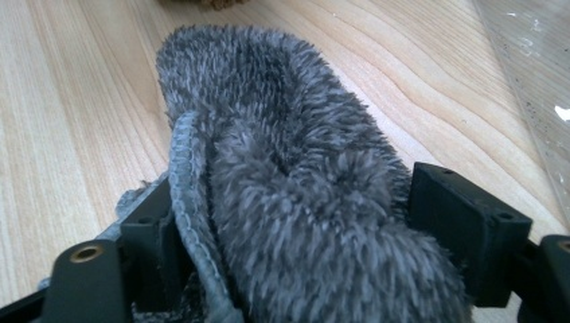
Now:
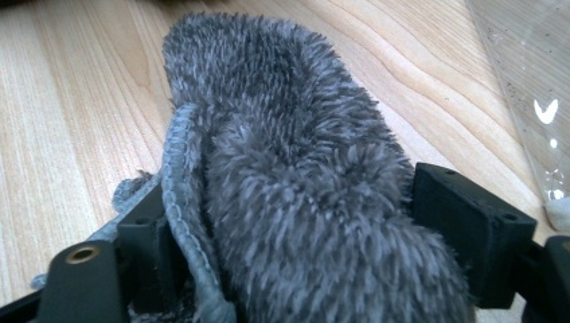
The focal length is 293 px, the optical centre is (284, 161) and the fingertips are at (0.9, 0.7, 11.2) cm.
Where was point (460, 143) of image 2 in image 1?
[479, 168]
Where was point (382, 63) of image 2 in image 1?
[395, 84]
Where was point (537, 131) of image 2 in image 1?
[560, 154]
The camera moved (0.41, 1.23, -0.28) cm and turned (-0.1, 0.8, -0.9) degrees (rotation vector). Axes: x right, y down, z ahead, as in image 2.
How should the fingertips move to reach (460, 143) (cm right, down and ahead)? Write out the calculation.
In image 1: (479, 168)
Lens distortion: small
Without the rotation = (479, 168) rotated by (0.1, -0.8, 0.9) degrees = (473, 170)
Disparity in y = 170 - 143 = 27 px
Pixels from centre = 170 - 161 = 9 px
Depth = (focal length · move down - pixels from centre · move ahead) / disparity = (293 · 1.23 - 9 · (-0.28)) / 27 = (360.39 - (-2.52)) / 27 = 362.91 / 27 = 13.4 cm
Right of the camera = (x - centre x) · depth / focal length = (460 - 284) · 13.4 / 293 = 8.0 cm
Down from the camera = (y - centre y) · depth / focal length = (143 - 161) · 13.4 / 293 = -0.8 cm
From the fingertips = (right, down, depth) - fingertips = (8.0, -0.8, 13.4) - (0.9, 0.7, 11.2) = (7.1, -1.5, 2.2) cm
Is that point where the fingertips would close? no
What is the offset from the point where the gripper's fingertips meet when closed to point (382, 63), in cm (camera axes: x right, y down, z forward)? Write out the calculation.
In image 1: (395, 84)
Lens distortion: small
Without the rotation = (395, 84) rotated by (0.1, -0.8, 0.9) degrees = (392, 86)
Disparity in y = 86 - 63 = 23 px
Pixels from centre = 86 - 161 = -75 px
Depth = (focal length · move down - pixels from centre · move ahead) / disparity = (293 · 1.23 - (-75) · (-0.28)) / 23 = (360.39 - 21) / 23 = 339.39 / 23 = 14.8 cm
Right of the camera = (x - centre x) · depth / focal length = (382 - 284) · 14.8 / 293 = 5.0 cm
Down from the camera = (y - centre y) · depth / focal length = (63 - 161) · 14.8 / 293 = -5.0 cm
From the fingertips = (right, down, depth) - fingertips = (5.0, -5.0, 14.8) - (0.9, 0.7, 11.2) = (4.1, -5.7, 3.6) cm
Is that point where the fingertips would close? no
